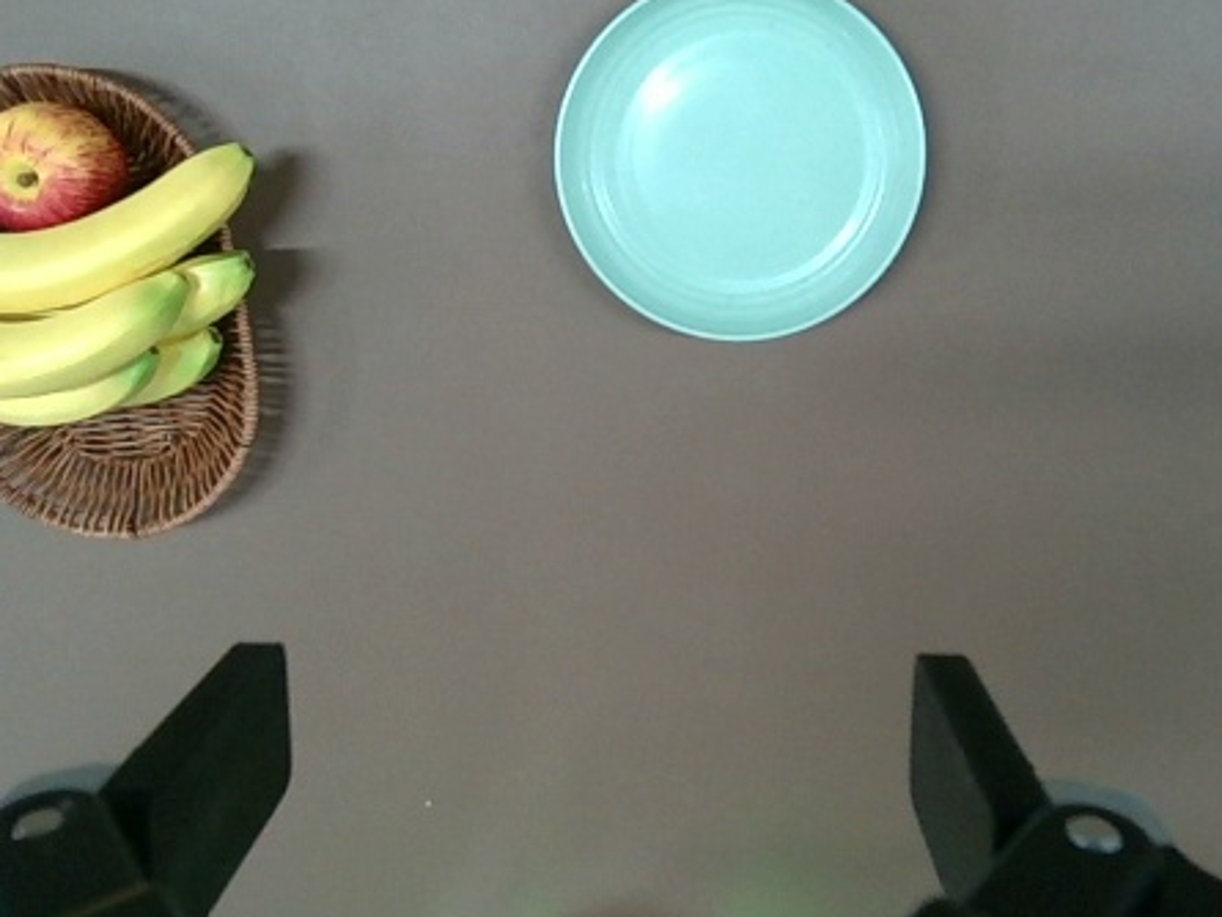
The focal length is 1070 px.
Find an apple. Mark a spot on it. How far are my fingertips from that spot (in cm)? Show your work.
Where the fingertips would meet: pixel (600, 713), depth ≈ 16.4 cm
Apple: pixel (45, 163), depth ≈ 55.3 cm
Ahead = object depth − fingertip depth = 55.3 − 16.4 = 38.9 cm
Right of the fingertips ≈ -31.5 cm
Down from the fingertips ≈ -14.0 cm
Distance = √(ahead² + right² + down²) = √(38.9² + (-31.5)² + (-14.0)²) = 52.0 cm
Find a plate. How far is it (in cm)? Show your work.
Position in the image: (742, 141)
Opposite edges: (556, 155), (924, 155)
Size in the image = 924 − 556 = 368 px
True size ≈ 19.9 cm
Distance = focal length × true size / size in the image = 1070 × 19.9 / 368 = 57.9 cm
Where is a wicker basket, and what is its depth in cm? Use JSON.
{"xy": [124, 470], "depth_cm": 65.5}
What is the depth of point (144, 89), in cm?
61.2
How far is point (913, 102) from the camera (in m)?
0.560
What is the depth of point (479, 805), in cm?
70.1
